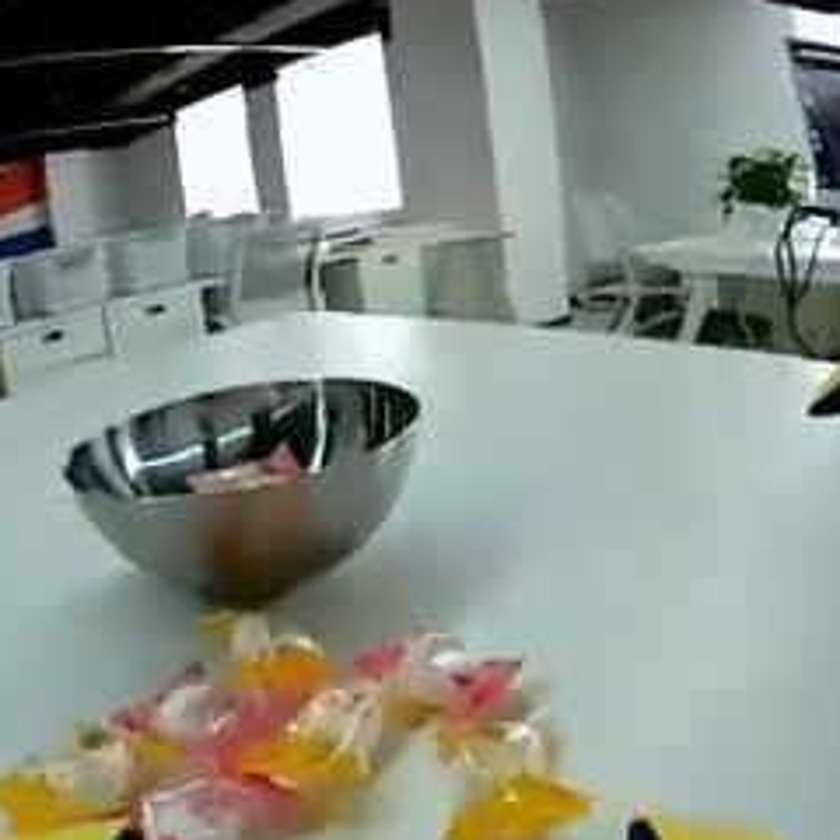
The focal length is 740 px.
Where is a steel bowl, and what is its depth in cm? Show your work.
Pixel: (250, 544)
Edges: (89, 520), (407, 467)
Span in the image = √((407 - 89)² + (520 - 467)²) = 322 px
Physical span ≈ 15.8 cm
Distance from the camera = focal length × physical span / span in the image = 740 × 15.8 / 322 = 36.3 cm
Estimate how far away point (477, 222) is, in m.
4.25
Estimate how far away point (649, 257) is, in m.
2.25
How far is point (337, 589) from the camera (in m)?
0.41
